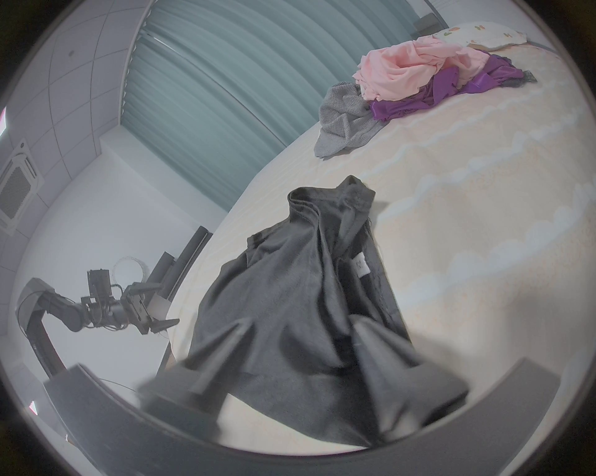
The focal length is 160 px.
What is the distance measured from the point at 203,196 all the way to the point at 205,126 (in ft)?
3.980

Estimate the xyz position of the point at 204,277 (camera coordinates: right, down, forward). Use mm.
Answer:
(-312, 131, 485)

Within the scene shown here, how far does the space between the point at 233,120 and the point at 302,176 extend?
1647 mm

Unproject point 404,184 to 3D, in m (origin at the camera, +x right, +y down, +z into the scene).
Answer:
(0.100, -0.050, 0.129)

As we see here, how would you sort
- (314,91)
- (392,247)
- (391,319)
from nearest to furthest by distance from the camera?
(391,319), (392,247), (314,91)

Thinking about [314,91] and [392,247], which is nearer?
[392,247]

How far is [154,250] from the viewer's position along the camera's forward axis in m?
1.822

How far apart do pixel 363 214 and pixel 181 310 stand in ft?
2.118

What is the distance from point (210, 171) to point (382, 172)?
2432mm

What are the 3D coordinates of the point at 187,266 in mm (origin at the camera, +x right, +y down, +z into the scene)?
(-1556, 400, 1994)

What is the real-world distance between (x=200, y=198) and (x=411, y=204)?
2874mm

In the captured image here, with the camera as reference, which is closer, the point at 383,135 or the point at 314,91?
the point at 383,135

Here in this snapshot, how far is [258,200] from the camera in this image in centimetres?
55.9

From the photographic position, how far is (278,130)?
1.402 m

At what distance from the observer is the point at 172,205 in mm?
2064

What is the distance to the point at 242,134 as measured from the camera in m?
1.509

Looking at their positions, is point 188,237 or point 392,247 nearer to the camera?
point 392,247

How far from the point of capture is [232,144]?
1.623 metres

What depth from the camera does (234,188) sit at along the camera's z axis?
7.123 ft

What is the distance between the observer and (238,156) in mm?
1735

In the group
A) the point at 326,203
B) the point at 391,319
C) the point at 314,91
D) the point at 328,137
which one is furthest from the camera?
the point at 314,91

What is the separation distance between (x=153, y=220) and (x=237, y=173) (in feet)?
4.961

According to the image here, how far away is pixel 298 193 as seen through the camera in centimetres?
18.2
